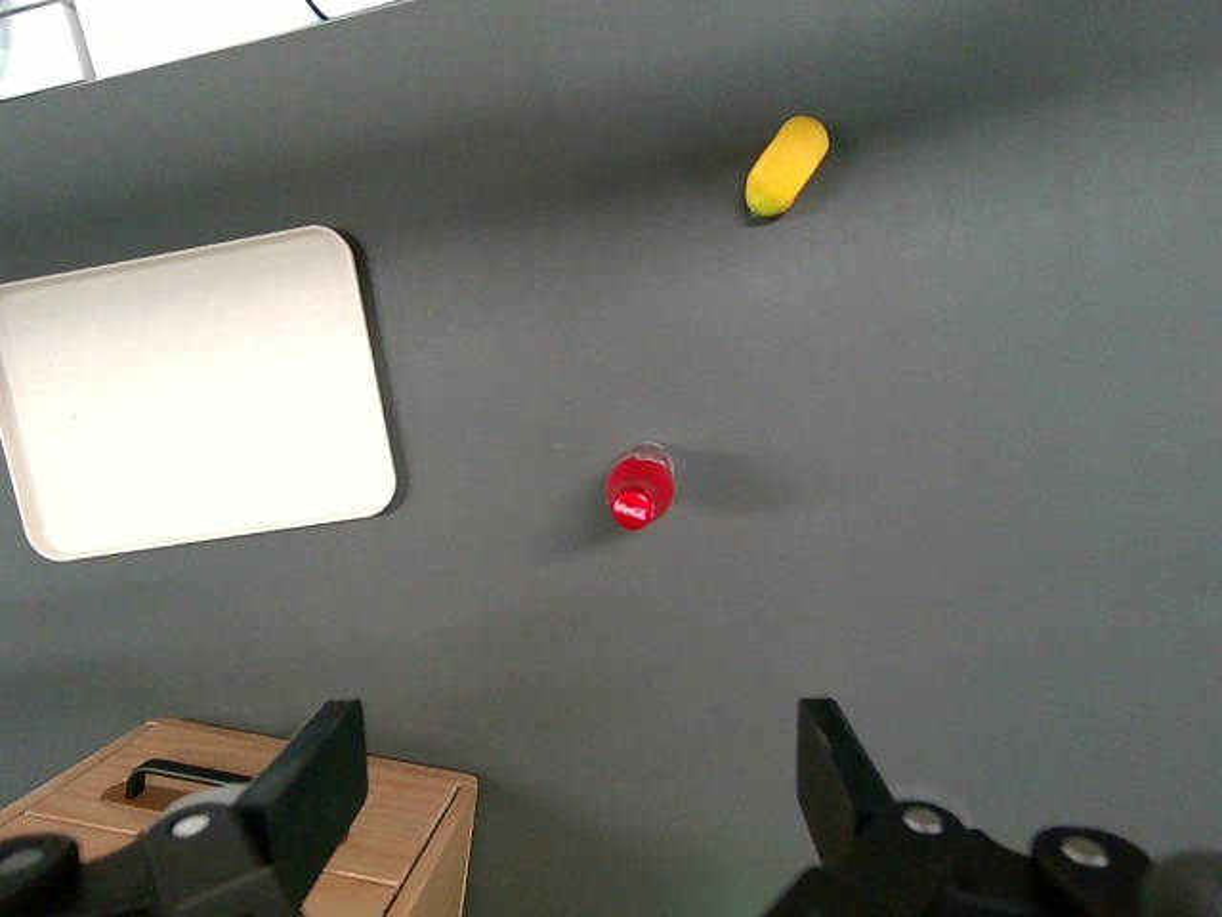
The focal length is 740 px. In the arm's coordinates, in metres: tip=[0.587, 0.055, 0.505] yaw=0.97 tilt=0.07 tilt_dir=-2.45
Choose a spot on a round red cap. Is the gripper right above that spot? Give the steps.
Round red cap: at (634, 507)
Where the gripper would land: (644, 478)
Offset right in the image: about -0.005 m
Offset up in the image: about -0.012 m
Image right, in the arm's axes = (cos(yaw), sin(yaw)) = (cos(0.97), sin(0.97)) = (0.565, 0.825)
Image up, in the arm's axes = (-sin(yaw), cos(yaw)) = (-0.825, 0.565)
Move = offset right * image right + offset up * image up = -0.005 * (0.565, 0.825) + (-0.012) * (-0.825, 0.565) = (0.007, -0.011) m
New position = tip + move = (0.587, 0.055) + (0.007, -0.011) = (0.594, 0.044) m
Length of the move = sqrt(0.007^2 + (-0.011)^2) = 0.013 m
Lined up (within 0.02 m)? 0.013 < 0.02, so yes
